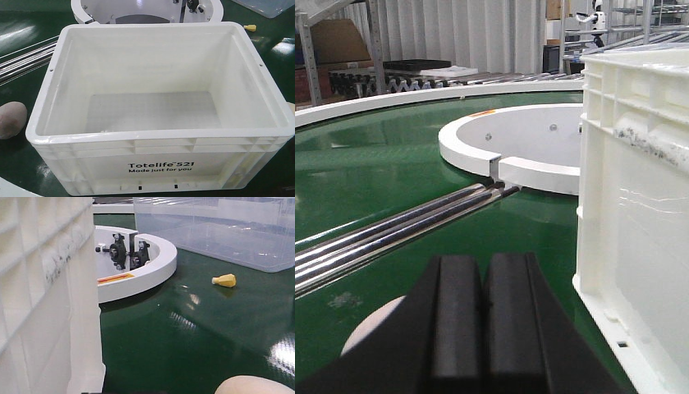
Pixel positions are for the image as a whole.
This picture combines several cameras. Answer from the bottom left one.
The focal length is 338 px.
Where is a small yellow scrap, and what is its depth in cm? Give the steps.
Position in the image: (224, 280)
Opposite edges: (211, 280), (236, 280)
Span in pixels = 236 − 211 = 25 px
Actual span ≈ 4.6 cm
Distance from the camera = focal length × actual span / span in pixels = 338 × 4.6 / 25 = 62.2 cm
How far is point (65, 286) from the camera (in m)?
0.245
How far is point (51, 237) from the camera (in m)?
0.186
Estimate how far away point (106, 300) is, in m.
0.603
